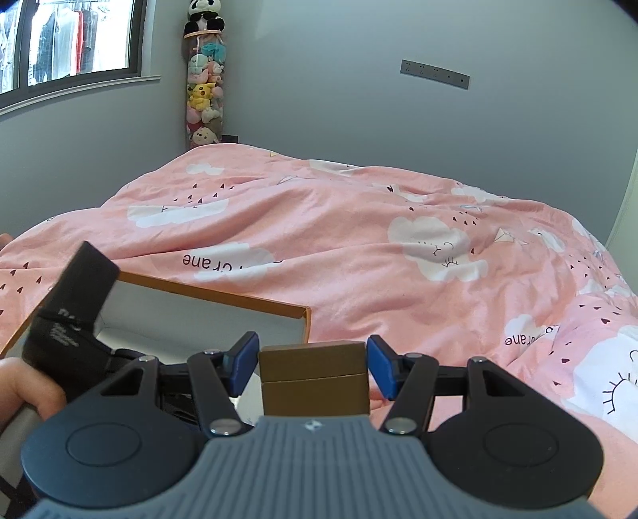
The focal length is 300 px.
**Question:** 0.05 m: is the brown box @ (313,379) farther than that from the camera? (yes/no)
**Answer:** Yes.

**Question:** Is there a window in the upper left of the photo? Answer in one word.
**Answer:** Yes

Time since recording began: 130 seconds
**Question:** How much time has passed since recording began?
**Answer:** 130 seconds have passed since recording began.

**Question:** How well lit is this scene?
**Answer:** The scene is brightly and fairly evenly lit.

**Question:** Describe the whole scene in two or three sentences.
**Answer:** A black and grey gripper with blue-tipped jaws is in the foreground, with a small brown box between the jaws and an open, pale-lined box behind it. Beyond them is a bed with pink bedding printed with white clouds, against plain grey walls. A tall clear column of plush toys stands in the corner near a window, and a hand is visible at the left edge.

